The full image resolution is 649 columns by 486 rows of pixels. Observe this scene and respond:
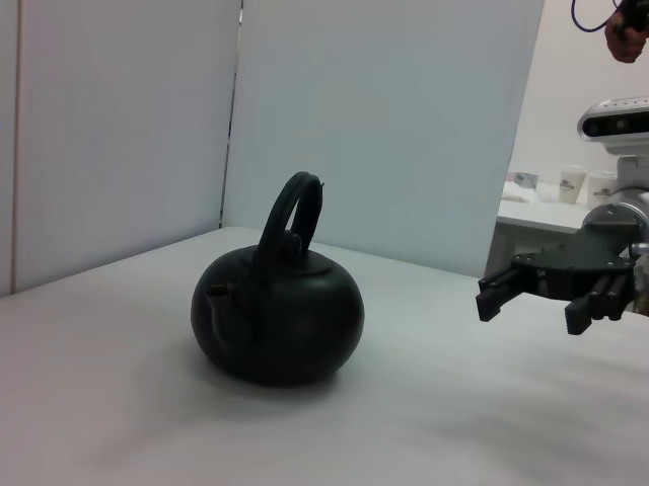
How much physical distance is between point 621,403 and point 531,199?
1436mm

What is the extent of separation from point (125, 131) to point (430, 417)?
44.7 cm

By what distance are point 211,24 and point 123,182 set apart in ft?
0.822

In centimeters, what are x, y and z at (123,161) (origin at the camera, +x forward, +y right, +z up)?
(68.4, -21.4, 9.3)

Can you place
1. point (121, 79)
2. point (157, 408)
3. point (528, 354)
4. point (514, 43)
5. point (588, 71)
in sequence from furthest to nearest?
point (588, 71) > point (514, 43) > point (121, 79) > point (528, 354) > point (157, 408)

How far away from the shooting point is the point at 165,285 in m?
0.651

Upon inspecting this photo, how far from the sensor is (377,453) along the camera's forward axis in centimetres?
38.9

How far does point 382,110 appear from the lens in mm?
840

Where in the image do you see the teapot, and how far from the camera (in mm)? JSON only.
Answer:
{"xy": [279, 314], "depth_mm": 423}

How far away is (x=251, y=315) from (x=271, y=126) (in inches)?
20.87

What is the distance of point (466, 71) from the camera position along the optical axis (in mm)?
797

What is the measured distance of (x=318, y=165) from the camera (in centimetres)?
88.6

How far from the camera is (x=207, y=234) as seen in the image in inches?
34.83

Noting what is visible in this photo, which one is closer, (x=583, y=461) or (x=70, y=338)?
(x=583, y=461)

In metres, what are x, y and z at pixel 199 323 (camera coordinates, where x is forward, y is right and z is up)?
(0.451, -0.086, -0.057)

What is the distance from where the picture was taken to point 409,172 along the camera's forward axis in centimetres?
85.0

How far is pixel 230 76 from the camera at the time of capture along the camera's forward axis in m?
0.877

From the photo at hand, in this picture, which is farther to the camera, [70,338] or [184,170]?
[184,170]
